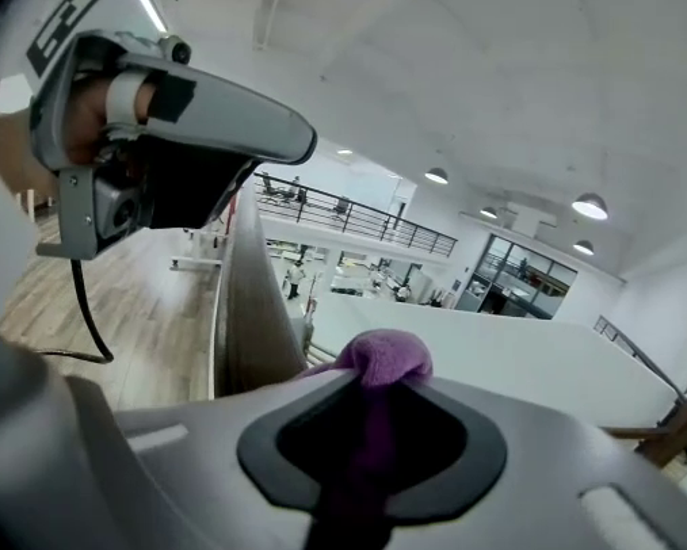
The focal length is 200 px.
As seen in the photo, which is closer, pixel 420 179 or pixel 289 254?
pixel 420 179

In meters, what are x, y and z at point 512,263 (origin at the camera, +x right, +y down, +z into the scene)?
(5.977, -0.393, 5.748)

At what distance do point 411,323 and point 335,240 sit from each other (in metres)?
3.646

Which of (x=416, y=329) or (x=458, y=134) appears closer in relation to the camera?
(x=416, y=329)

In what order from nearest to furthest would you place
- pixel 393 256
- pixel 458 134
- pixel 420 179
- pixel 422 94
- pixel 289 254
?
pixel 422 94
pixel 458 134
pixel 420 179
pixel 393 256
pixel 289 254

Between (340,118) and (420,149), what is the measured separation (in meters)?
2.331

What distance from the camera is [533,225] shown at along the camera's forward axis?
383.3cm

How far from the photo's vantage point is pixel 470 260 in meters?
6.918

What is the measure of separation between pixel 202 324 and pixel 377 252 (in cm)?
512.5

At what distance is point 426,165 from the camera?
198.16 inches

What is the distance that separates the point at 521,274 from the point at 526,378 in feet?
22.098

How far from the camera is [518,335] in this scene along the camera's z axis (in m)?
1.028

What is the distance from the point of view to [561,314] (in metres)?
3.992

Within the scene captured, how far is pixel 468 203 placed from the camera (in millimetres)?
6562

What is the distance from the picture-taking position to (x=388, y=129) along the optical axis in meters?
4.115

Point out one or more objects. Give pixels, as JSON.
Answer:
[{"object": "rail", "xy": [241, 314]}]

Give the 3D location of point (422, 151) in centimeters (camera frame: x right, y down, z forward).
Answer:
(202.5, -336.6, 469.0)

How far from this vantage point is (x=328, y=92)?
10.807 ft
